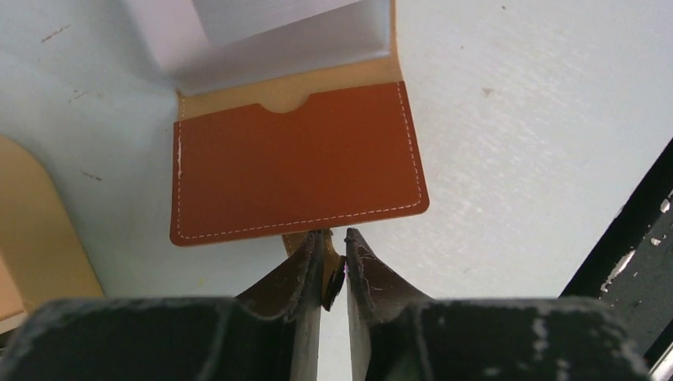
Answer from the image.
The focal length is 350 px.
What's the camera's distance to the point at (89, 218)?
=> It's 6.9 in away.
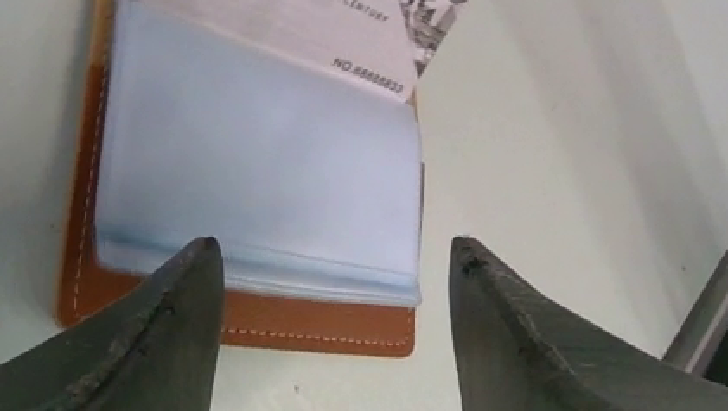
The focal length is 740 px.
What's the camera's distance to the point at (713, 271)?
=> It's 14.3 in away.
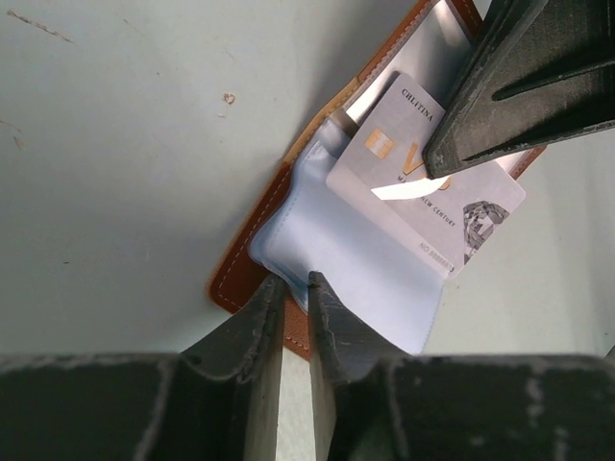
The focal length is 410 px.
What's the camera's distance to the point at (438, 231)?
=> It's 7.2 in away.
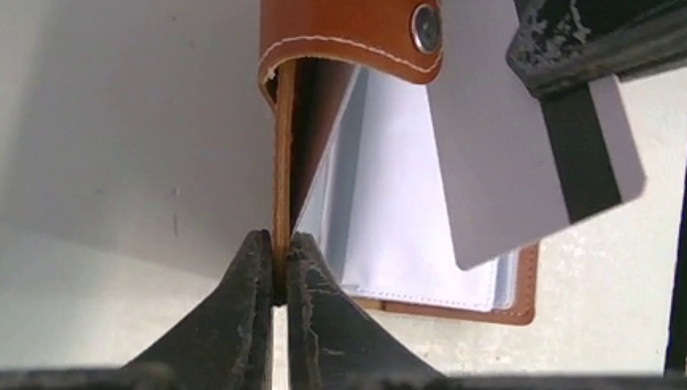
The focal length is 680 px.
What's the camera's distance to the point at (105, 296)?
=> It's 6.6 in away.
